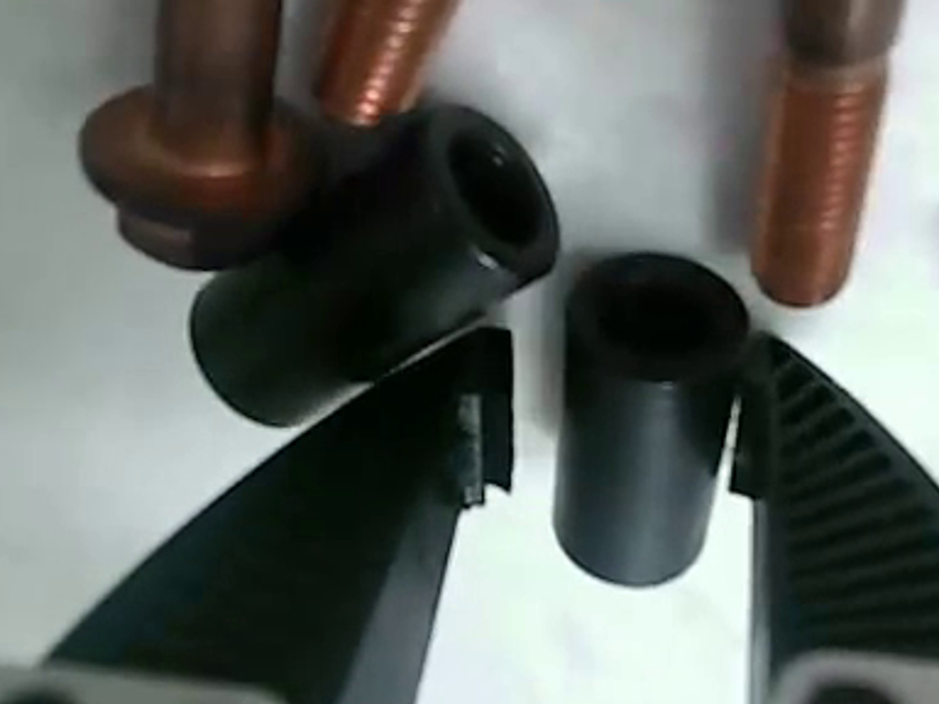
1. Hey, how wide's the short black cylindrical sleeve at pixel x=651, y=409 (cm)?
It's about 1.7 cm across.
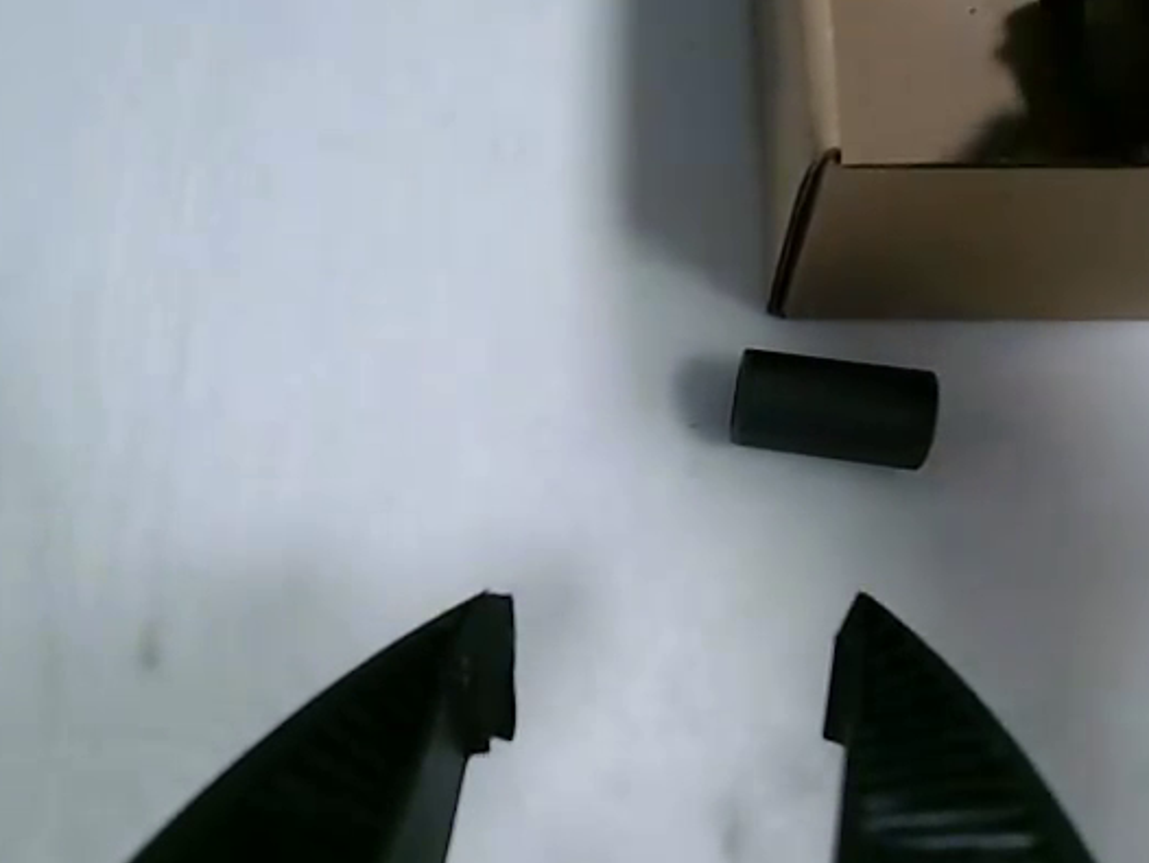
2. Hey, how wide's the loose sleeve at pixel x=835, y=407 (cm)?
It's about 1.8 cm across.
